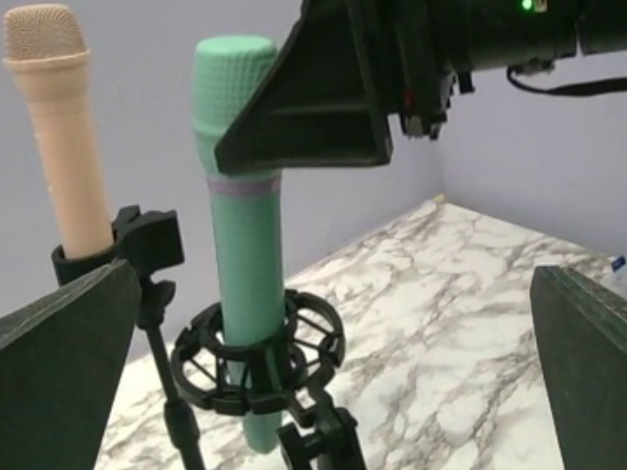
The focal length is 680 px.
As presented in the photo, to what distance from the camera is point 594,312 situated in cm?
11.1

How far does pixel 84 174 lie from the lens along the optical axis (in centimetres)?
45.3

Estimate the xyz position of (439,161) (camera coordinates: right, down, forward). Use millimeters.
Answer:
(226, -132, 1202)

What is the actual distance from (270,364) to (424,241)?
0.75m

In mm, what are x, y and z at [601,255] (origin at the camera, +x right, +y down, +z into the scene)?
(420, 30, 965)

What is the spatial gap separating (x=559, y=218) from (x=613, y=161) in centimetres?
14.6

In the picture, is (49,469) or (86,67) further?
(86,67)

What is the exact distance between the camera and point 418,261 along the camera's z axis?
1.02m

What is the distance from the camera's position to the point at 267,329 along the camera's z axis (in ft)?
1.16

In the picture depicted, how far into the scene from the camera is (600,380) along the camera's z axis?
0.11 metres

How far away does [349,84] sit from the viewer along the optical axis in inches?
10.64

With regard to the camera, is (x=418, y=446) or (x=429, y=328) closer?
(x=418, y=446)

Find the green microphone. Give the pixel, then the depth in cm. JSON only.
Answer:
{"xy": [237, 204], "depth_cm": 32.3}

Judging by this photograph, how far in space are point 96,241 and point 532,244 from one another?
722 mm

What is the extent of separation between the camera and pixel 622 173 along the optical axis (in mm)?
930

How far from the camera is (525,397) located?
735 millimetres

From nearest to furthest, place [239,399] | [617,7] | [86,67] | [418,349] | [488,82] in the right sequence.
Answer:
[617,7]
[239,399]
[86,67]
[418,349]
[488,82]

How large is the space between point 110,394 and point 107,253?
34.5 centimetres
